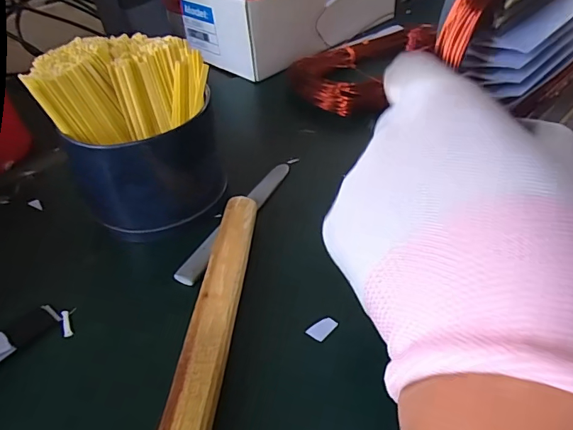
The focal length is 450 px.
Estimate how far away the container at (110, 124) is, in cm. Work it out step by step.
Edge pixels: (85, 37), (187, 223)
Real span ≈ 14.4 cm
Span in pixels = √((187 - 85)² + (223 - 37)²) = 212 px
Depth = focal length · real span / span in pixels = 450 · 14.4 / 212 = 30.6 cm
